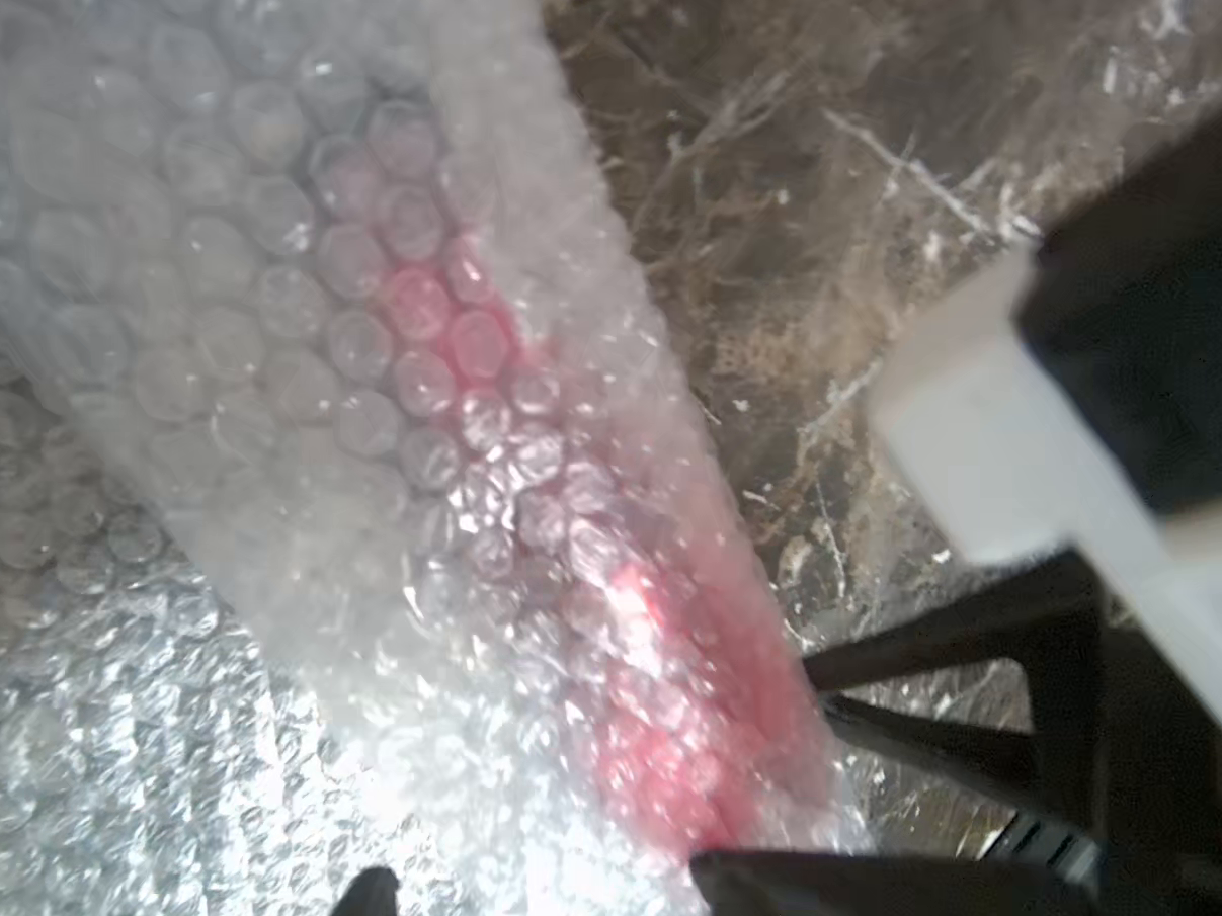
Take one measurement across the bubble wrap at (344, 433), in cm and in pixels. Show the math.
True size ≈ 12.4 cm
Endpoints: (195, 559), (611, 210)
Size in pixels = √((611 - 195)² + (559 - 210)²) = 543 px
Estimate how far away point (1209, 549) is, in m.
0.071
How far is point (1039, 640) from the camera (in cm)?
14.1
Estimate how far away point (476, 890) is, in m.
0.187
